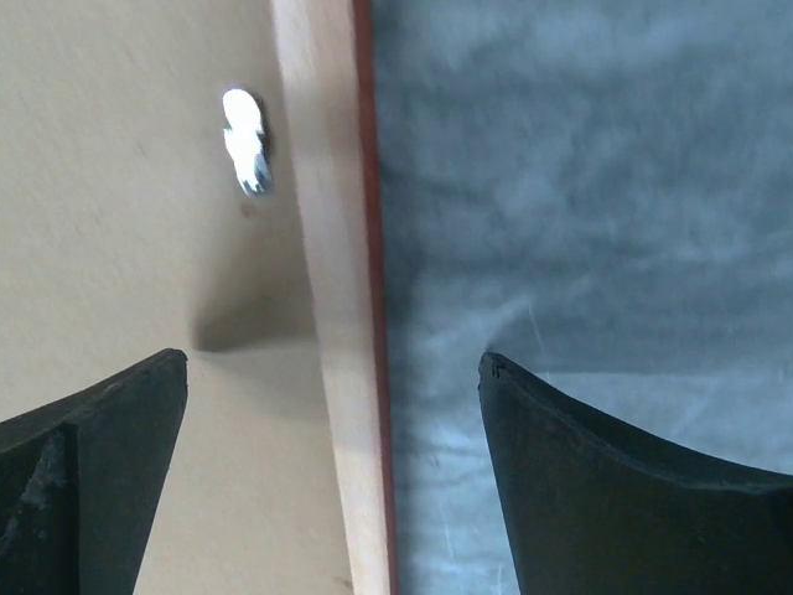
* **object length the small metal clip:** 25mm.
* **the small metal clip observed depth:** 123mm.
